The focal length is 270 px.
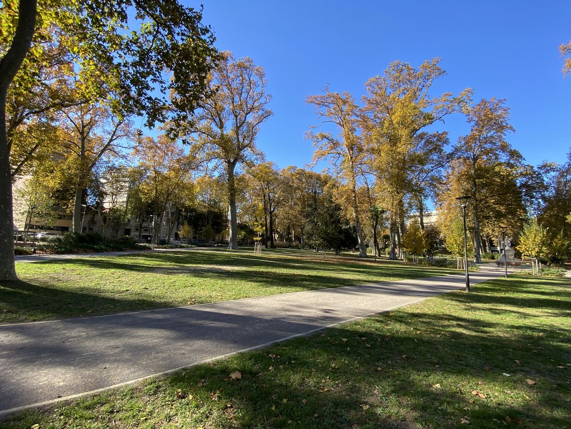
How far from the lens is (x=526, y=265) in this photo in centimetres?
3162

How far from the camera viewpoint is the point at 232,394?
9.78 feet

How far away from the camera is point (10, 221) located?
8188mm

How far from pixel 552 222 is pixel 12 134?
169 ft

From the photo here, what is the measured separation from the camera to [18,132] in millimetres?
15328

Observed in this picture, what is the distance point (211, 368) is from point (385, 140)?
28.4m

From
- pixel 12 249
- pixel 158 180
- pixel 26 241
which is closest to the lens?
pixel 12 249

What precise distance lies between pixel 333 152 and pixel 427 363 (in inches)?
1188

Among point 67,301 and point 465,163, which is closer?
point 67,301

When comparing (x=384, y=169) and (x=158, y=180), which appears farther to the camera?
(x=158, y=180)

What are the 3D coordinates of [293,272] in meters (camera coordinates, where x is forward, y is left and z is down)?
(14.53, -0.45, 3.12)

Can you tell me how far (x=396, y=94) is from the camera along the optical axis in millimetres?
29500

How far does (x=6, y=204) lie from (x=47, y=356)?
691cm

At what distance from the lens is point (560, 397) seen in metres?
3.34

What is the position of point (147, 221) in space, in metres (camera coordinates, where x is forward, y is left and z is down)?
(68.31, 35.05, 1.75)

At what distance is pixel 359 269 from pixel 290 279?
7.91 meters

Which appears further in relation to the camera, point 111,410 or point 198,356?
point 198,356

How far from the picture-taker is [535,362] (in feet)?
14.3

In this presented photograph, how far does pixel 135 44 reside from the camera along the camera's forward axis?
878 centimetres

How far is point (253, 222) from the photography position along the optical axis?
51500 millimetres

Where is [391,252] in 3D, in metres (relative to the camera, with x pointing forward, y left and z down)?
(33.16, -13.09, 4.71)

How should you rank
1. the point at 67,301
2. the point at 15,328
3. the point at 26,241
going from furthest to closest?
the point at 26,241 > the point at 67,301 > the point at 15,328

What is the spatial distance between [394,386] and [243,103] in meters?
30.5
